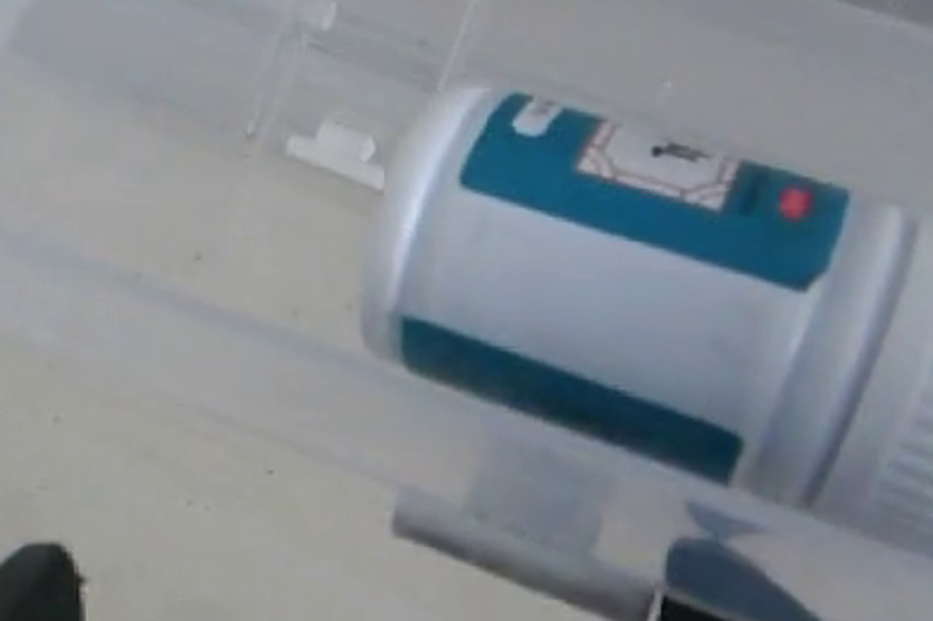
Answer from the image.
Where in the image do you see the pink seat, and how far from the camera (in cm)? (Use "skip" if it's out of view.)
skip
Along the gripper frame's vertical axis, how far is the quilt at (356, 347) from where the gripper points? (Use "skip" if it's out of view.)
skip
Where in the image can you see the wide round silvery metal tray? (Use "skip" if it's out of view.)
skip
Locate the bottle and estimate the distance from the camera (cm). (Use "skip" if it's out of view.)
(671, 321), 9.3 cm
